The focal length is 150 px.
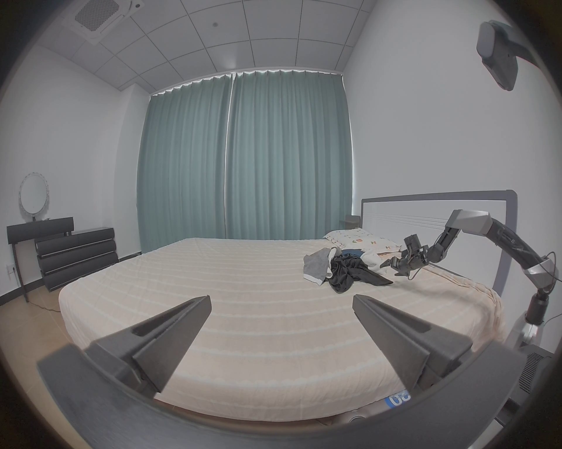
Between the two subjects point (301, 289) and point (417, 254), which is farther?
point (301, 289)

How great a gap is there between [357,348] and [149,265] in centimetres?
111.1

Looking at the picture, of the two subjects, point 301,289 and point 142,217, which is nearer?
point 301,289

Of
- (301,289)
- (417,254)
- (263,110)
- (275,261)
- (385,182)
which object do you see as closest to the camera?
(417,254)

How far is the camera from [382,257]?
95.9 cm

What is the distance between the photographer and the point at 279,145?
1.854 meters

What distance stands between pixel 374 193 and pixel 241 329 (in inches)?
62.63

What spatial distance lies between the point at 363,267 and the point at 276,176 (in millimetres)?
1521

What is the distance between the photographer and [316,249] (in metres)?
1.222

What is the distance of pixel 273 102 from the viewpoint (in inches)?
69.88

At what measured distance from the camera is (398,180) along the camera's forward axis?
1.014m

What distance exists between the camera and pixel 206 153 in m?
1.858

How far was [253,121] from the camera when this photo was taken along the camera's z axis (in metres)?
1.807

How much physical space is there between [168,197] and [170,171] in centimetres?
39.5

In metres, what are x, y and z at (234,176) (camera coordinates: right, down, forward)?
(-0.605, -0.628, 1.903)

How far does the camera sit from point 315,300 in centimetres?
53.4

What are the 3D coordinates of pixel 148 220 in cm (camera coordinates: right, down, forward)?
(-212.6, -6.3, 197.7)

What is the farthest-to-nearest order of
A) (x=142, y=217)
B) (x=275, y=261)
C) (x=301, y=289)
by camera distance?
(x=142, y=217), (x=275, y=261), (x=301, y=289)

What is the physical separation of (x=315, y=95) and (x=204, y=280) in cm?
256.5

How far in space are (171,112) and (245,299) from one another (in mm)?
2925

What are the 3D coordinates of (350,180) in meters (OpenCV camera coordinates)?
(0.938, -0.593, 1.899)

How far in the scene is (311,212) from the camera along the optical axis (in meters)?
1.964

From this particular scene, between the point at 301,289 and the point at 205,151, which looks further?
the point at 205,151
